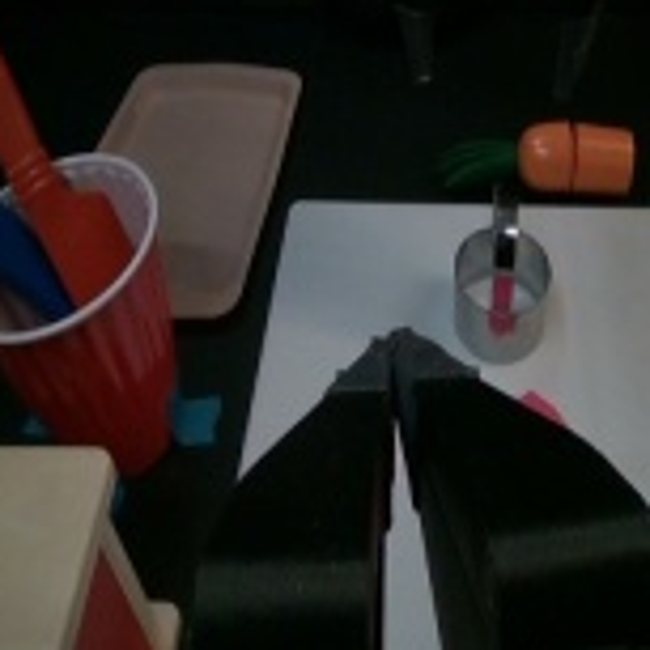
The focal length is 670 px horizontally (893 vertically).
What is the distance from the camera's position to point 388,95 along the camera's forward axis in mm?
530

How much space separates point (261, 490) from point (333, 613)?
0.71 inches

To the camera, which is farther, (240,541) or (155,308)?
(155,308)

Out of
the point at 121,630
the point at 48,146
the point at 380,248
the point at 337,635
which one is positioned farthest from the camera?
the point at 48,146

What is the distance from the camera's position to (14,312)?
0.34 m

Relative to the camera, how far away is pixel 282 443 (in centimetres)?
9.7

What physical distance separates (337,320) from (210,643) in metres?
0.34

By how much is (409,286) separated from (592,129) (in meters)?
0.15

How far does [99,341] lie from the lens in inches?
11.89

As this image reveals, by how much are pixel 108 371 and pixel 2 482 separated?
7.4 cm

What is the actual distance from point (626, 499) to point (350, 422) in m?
0.04

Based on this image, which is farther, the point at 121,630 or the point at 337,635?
the point at 121,630

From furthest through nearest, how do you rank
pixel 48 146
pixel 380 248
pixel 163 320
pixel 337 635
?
pixel 48 146 > pixel 380 248 > pixel 163 320 > pixel 337 635

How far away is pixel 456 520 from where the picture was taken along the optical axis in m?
0.09

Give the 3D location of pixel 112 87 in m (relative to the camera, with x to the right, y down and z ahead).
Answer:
(-0.183, -0.154, 0.579)

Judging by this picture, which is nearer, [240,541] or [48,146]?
[240,541]

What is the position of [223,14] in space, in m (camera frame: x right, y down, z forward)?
(-0.096, -0.220, 0.625)

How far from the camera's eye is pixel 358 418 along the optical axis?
104 mm

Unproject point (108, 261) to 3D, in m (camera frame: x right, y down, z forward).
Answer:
(-0.111, -0.025, 0.352)

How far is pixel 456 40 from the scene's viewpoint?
0.56m

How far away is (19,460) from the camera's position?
25.0cm

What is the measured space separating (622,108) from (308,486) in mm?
488

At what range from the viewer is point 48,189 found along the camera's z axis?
0.33 m
